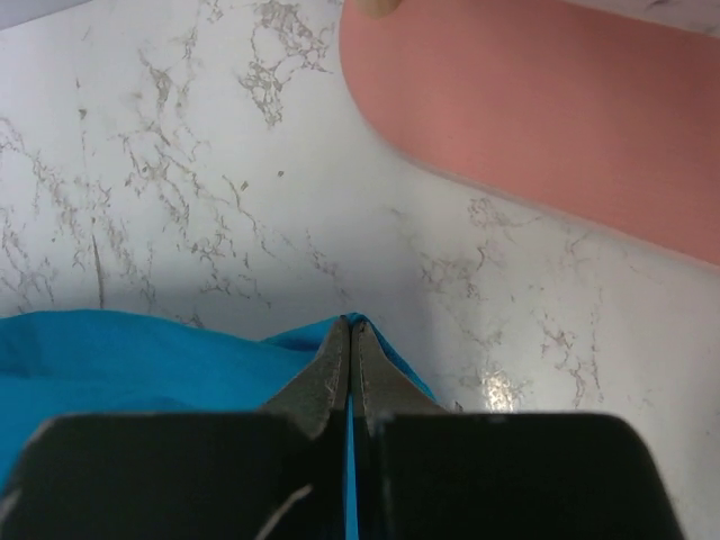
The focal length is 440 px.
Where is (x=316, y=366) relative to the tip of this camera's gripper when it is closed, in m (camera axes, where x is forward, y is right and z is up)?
(-0.046, -0.008, -0.002)

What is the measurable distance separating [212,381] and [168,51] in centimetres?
24.6

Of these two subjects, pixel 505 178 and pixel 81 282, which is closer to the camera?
pixel 505 178

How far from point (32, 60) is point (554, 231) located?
410 mm

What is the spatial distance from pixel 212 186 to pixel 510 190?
0.20m

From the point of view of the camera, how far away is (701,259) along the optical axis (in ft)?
0.72

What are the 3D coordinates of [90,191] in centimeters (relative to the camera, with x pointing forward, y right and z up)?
(32.5, -20.0, 5.9)

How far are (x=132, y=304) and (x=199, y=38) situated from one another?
7.81 inches

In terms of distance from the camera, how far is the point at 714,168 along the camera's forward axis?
0.725ft

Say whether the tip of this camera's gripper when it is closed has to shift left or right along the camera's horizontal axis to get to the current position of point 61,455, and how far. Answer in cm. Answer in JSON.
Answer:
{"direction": "left", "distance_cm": 2.0}

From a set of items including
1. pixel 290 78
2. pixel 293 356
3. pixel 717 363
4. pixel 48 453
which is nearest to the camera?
pixel 48 453

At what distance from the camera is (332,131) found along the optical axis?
29.2 centimetres

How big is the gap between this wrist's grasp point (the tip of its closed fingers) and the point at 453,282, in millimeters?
136

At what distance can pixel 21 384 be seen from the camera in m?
0.27

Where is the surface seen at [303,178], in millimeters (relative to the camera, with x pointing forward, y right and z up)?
(294, -37, 62)

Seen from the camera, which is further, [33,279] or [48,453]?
[33,279]

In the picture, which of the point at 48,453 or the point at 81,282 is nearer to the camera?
the point at 48,453

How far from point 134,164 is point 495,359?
0.933 ft

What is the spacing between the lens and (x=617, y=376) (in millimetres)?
248

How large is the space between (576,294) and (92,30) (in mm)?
396

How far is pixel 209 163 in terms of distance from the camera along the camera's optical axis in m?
0.31

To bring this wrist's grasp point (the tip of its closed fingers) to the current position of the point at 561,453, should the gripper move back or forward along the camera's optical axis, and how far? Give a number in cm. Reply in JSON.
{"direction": "back", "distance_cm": 11.7}

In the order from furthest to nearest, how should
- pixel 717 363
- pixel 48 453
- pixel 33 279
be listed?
1. pixel 33 279
2. pixel 717 363
3. pixel 48 453

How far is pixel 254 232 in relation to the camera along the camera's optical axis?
0.975ft

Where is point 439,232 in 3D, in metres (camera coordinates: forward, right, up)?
(0.274, 0.051, 0.024)

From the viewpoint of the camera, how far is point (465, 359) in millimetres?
265

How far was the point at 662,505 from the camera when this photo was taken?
0.03m
